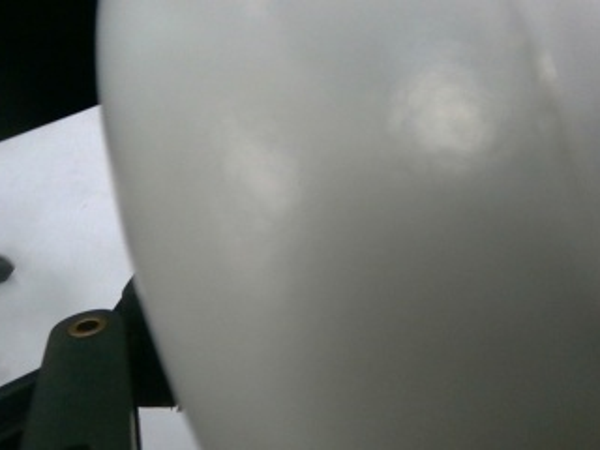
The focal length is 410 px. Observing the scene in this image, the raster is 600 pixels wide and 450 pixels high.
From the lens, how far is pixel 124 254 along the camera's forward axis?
344 mm

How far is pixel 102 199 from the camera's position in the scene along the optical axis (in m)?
0.385

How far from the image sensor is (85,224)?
0.363 meters

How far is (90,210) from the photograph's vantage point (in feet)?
1.227

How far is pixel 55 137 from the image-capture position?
1.454 ft

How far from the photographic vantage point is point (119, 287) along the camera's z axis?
322 mm

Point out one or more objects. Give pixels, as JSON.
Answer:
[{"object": "white bottle wall", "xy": [411, 225]}]

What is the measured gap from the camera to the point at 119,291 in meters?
0.319

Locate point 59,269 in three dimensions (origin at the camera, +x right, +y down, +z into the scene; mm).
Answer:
(-201, 37, 330)

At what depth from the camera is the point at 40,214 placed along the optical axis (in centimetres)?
36.7

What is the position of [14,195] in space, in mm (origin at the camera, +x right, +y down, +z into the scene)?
(-278, -28, 382)
